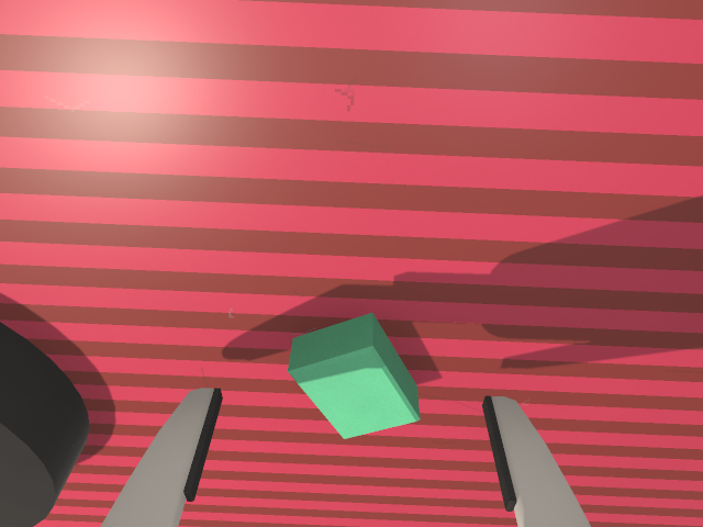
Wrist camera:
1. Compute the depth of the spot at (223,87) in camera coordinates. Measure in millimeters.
98 millimeters.
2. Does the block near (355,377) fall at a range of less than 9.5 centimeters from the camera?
No.
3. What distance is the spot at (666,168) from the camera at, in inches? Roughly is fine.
4 inches.
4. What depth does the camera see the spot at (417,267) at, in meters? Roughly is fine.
0.12 meters.
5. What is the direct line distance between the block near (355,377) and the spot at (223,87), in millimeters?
79 millimeters.
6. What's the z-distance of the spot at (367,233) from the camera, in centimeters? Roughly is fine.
12 centimeters.
